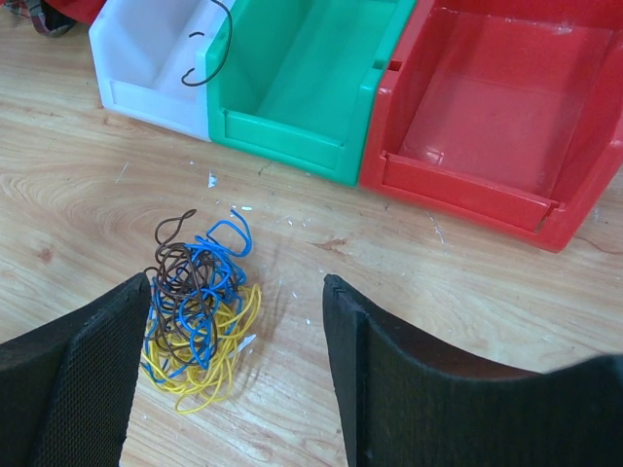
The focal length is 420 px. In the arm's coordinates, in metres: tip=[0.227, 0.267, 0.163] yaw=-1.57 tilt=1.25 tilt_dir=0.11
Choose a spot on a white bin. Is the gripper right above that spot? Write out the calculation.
White bin: pixel (144, 48)
Spot straight below the gripper: (318, 334)
Error right in the picture ~ -0.137 m
Error up in the picture ~ 0.255 m
Picture right, in the arm's axes = (cos(yaw), sin(yaw)) = (cos(-1.57), sin(-1.57)) = (0.001, -1.000)
Picture up, in the arm's axes = (-sin(yaw), cos(yaw)) = (1.000, 0.001)
Move = error right * picture right + error up * picture up = -0.137 * (0.001, -1.000) + 0.255 * (1.000, 0.001) = (0.255, 0.137) m
Target = tip + move = (0.227, 0.267) + (0.255, 0.137) = (0.482, 0.404) m
Distance to move = sqrt(0.255**2 + 0.137**2) = 0.289 m
Lined up (within 0.02 m)? 0.289 >= 0.02, so no
